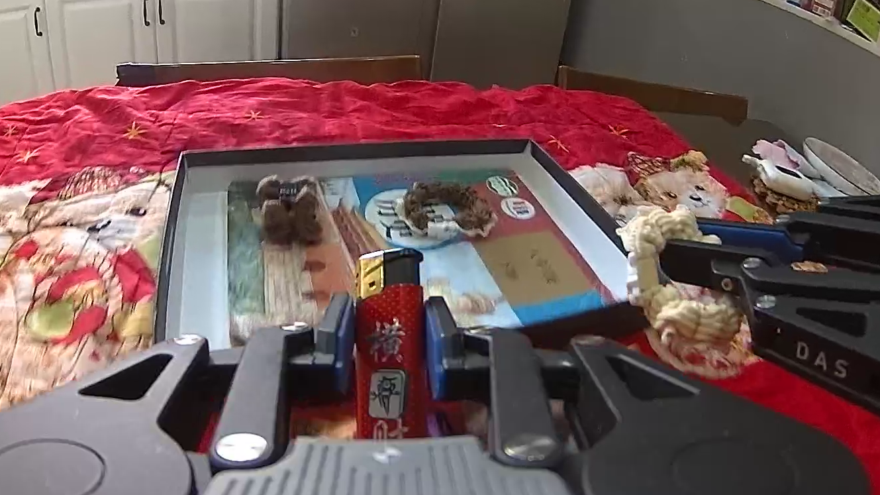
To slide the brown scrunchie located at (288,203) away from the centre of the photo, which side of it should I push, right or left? Right
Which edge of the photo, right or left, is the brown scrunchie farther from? Right
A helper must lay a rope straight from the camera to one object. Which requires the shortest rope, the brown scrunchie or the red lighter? The red lighter
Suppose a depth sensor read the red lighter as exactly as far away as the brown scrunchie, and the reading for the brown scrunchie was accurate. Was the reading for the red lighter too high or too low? Too high
